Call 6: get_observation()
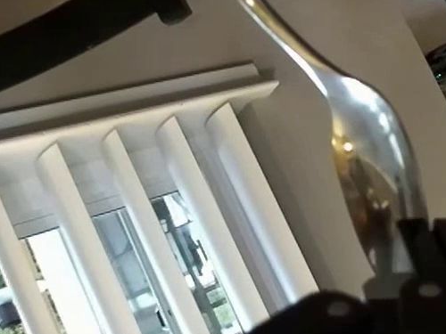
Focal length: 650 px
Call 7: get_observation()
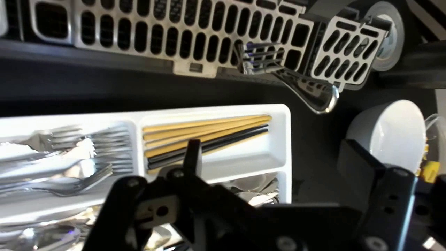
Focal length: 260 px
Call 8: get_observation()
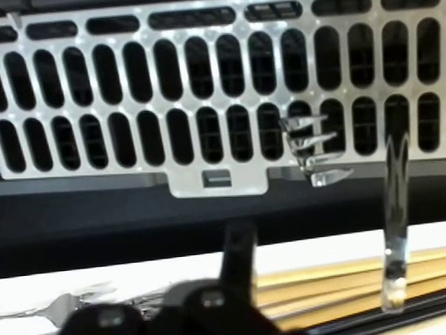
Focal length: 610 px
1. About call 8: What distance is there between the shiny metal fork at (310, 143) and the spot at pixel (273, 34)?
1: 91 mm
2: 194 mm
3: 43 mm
3: 43 mm
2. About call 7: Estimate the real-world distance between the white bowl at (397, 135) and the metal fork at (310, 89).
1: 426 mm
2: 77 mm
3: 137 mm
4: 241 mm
1: 426 mm
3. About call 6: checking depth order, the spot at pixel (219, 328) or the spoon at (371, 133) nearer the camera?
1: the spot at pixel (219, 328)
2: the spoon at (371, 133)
2: the spoon at (371, 133)
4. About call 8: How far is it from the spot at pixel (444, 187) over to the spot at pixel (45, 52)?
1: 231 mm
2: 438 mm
1: 231 mm
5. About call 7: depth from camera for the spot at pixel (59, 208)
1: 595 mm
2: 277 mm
2: 277 mm
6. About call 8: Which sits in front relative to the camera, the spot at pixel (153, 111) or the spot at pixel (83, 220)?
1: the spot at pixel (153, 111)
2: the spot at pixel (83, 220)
1: the spot at pixel (153, 111)
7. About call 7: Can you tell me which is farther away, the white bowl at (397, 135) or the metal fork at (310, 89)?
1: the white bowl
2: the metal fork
1: the white bowl
